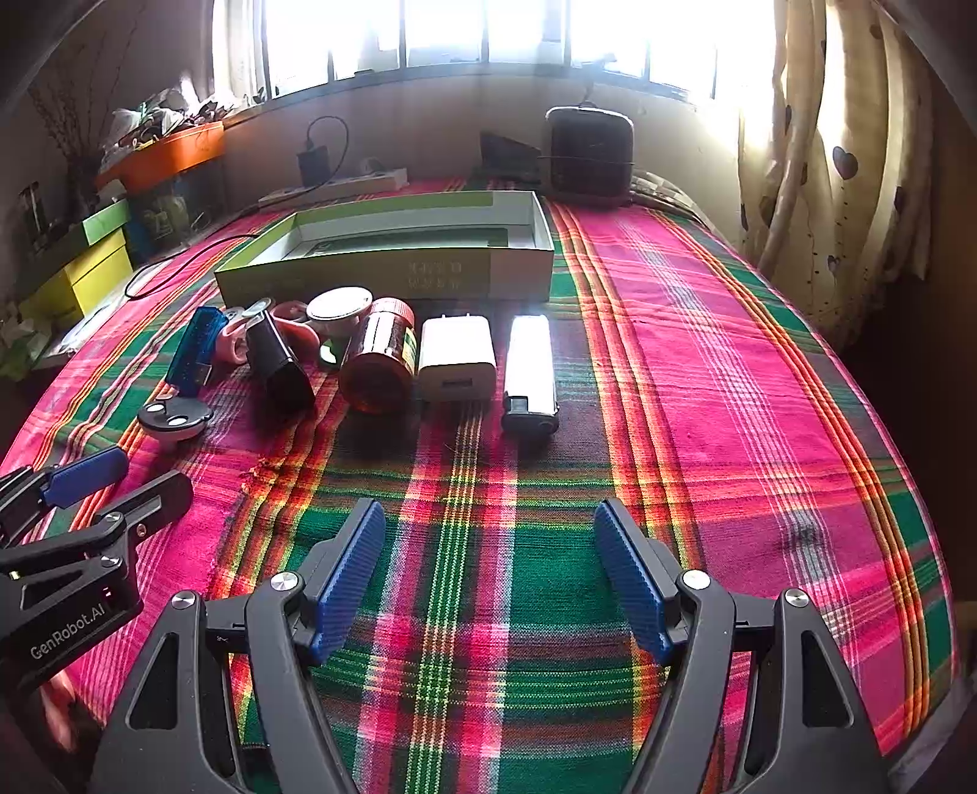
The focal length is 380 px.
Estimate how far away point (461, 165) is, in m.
0.55
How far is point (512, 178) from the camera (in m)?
0.53
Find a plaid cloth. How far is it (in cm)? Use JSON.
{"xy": [490, 666], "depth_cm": 8.9}
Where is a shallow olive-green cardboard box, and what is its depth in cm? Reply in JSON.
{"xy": [435, 254], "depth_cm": 20.8}
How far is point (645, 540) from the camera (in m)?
0.09
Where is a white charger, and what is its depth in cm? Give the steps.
Pixel: (456, 362)
Endpoints: (418, 359), (494, 356)
Size in pixels = sqrt((494 - 418)**2 + (359 - 356)**2) = 76 px
Actual size ~ 3.1 cm
Depth = focal length * actual size / size in pixels = 380 * 3.1 / 76 = 15.5 cm
